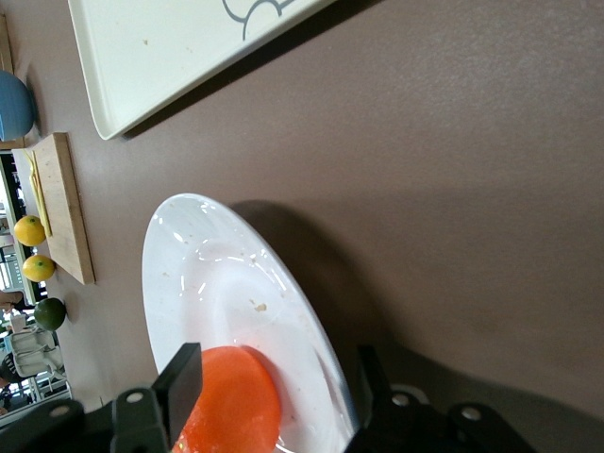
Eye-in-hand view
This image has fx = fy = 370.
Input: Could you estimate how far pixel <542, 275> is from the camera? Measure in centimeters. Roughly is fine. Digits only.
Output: 11
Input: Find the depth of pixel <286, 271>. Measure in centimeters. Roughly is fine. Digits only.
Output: 14
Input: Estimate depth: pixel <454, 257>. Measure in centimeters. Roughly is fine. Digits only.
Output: 13
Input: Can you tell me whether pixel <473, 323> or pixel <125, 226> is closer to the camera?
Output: pixel <473, 323>
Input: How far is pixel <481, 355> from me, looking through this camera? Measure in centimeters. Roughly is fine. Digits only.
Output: 13
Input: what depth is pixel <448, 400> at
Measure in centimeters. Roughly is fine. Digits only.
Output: 14
